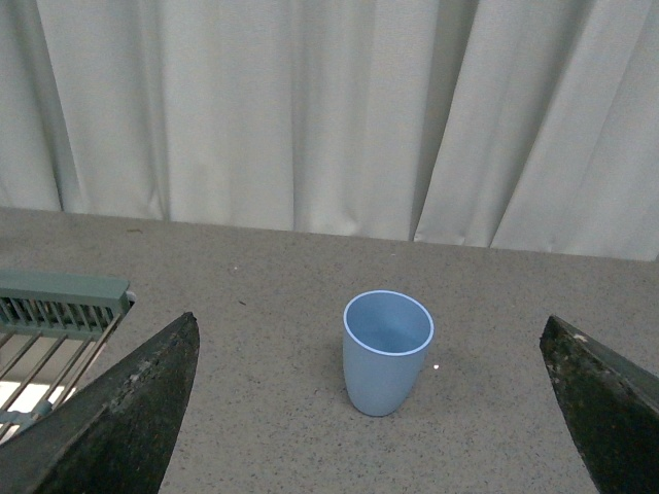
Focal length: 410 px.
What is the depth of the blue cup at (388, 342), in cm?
38.7
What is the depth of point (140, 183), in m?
0.67
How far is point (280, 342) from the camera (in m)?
0.47
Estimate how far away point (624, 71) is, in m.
0.51
